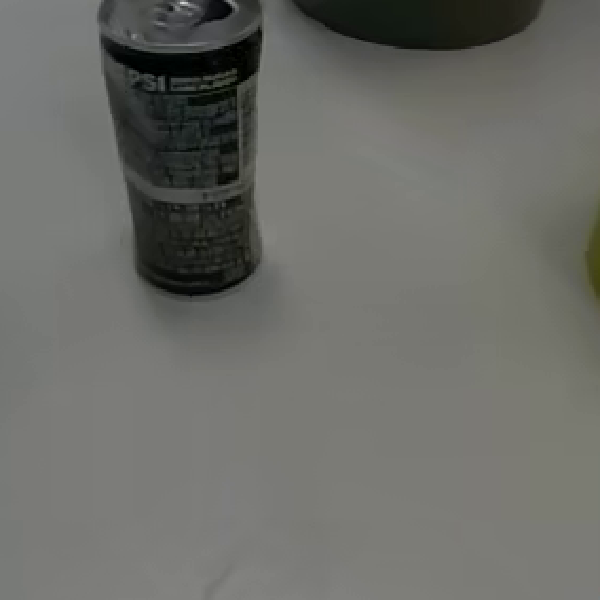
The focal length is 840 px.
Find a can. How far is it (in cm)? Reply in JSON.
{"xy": [184, 134], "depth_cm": 26.2}
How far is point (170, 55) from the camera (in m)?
0.243
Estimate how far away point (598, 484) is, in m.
0.270
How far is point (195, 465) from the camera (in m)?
0.266
